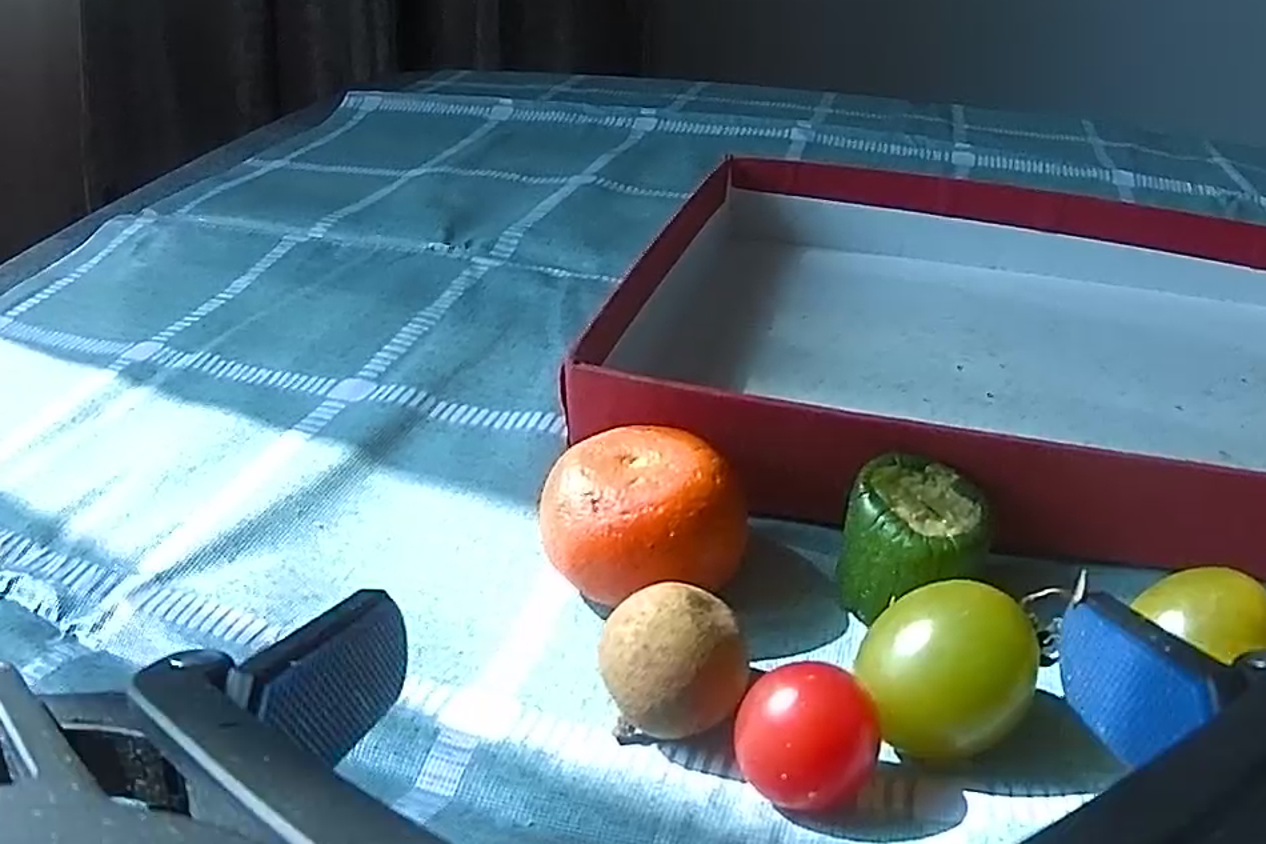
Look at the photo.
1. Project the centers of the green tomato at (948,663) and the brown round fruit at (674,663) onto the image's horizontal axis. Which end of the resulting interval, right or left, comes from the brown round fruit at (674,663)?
Left
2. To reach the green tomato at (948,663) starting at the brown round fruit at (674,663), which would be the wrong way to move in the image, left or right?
Left
